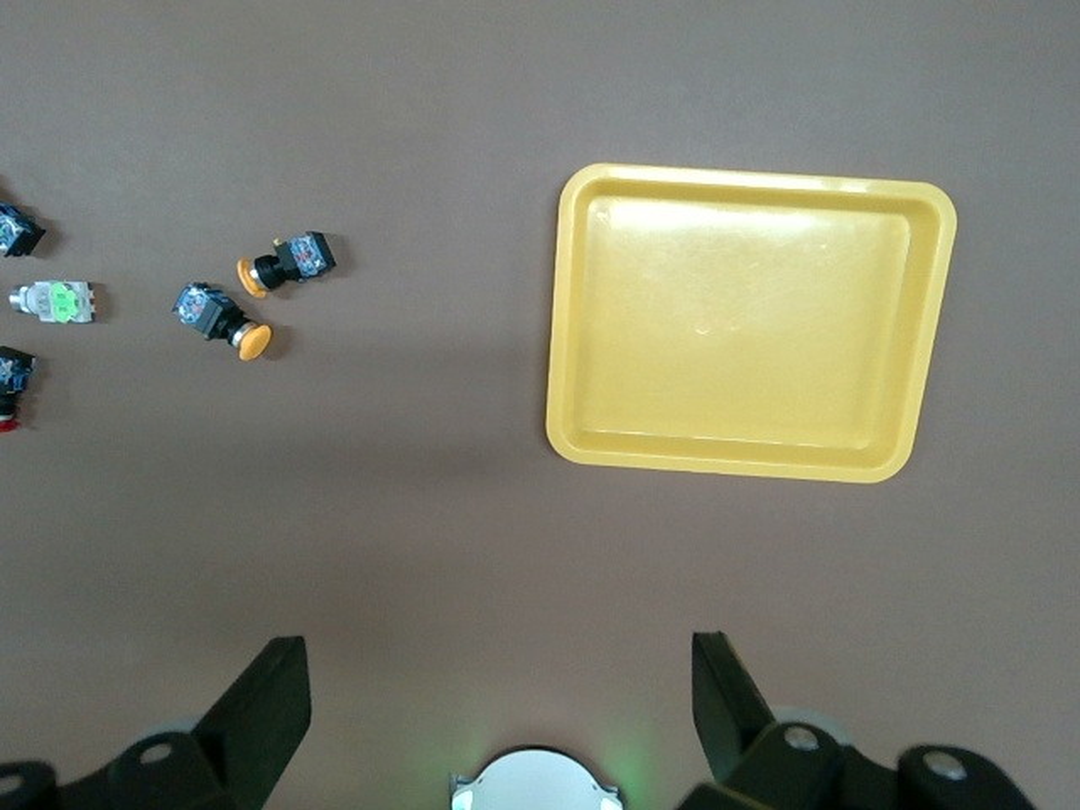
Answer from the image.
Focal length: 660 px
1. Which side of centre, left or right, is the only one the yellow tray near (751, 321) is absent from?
Left.
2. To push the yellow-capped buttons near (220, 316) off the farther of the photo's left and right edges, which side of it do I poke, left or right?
Left.
